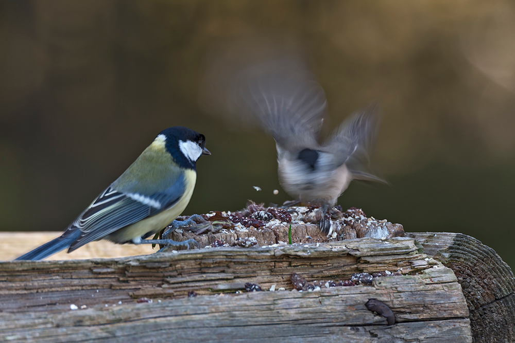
* **nearer the camera, the spot at pixel (x=415, y=254) or the spot at pixel (x=159, y=170):** The spot at pixel (x=415, y=254)
* **depth at the great tit at pixel (x=138, y=197):** 15 inches
* **the spot at pixel (x=107, y=204) depth:** 15 inches
* **depth at the spot at pixel (x=487, y=269):** 14 inches
